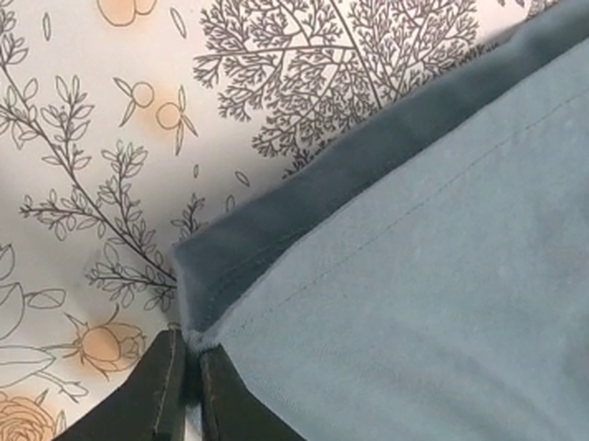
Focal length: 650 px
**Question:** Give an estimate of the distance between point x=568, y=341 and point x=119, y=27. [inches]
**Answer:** 7.5 inches

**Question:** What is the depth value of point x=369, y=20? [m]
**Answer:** 0.189 metres

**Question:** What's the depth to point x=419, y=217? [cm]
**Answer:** 20.6 centimetres

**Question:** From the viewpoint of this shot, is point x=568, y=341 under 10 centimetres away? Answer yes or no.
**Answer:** no

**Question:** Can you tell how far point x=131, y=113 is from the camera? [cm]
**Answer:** 16.3 centimetres

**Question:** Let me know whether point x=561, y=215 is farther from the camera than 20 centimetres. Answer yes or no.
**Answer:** yes

